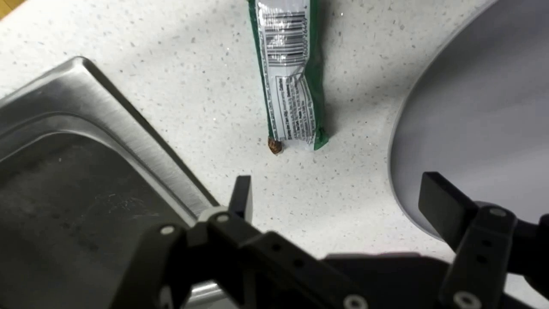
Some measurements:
Input: What's the distance from my viewpoint to pixel (437, 145)? Report lengths in centimetres.
Output: About 25.9 cm.
Input: How far does the camera sit from the green-wrapped bar near (287, 72)? Report lengths in centimetres.
Output: About 20.2 cm.
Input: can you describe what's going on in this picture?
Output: a black gripper is reaching over a pale speckled countertop. there's a metal sink on the left, a round grey dish on the right, and a wrapper with a barcode lying between them. a small brown bit sits at the wrapper's lower end.
Input: Range to the grey plate near (481, 107)? Report lengths in centimetres.
Output: About 23.8 cm.
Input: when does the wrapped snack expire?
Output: i can't tell from this photo, since no expiry date is readable on it.
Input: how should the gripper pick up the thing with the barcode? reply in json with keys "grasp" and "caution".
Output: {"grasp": "close the fingers gently across its narrow width, near the middle", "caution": "don't squeeze hard, and keep it level in case the brown bit at the lower end means it's open"}
Input: Tell me how far into the scene pixel (93, 83) sits, measured from the camera. Report lengths in centimetres.
Output: About 23.9 cm.
